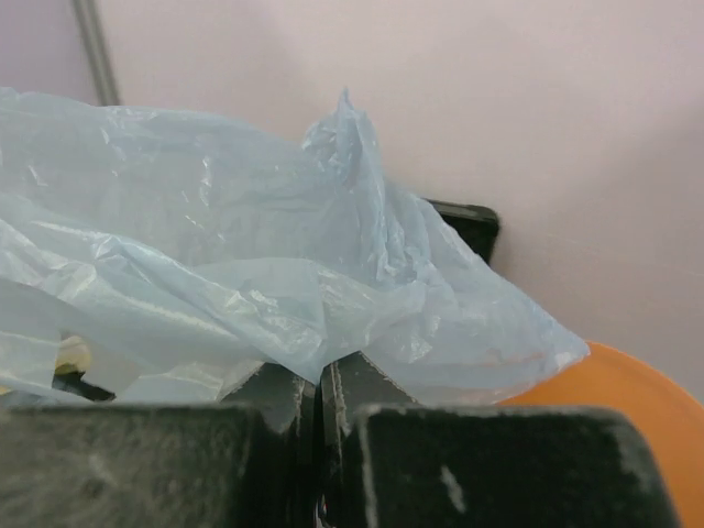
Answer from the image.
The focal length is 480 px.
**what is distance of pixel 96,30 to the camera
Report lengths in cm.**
Approximately 78.8 cm.

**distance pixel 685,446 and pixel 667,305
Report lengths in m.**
Approximately 0.261 m.

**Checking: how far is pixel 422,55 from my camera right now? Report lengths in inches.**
Pixel 422,55 sits about 24.2 in away.

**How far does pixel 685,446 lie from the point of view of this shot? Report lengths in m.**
Close to 0.456 m.

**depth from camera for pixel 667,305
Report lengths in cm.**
I'd estimate 66.1 cm.

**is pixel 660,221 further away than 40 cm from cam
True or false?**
True

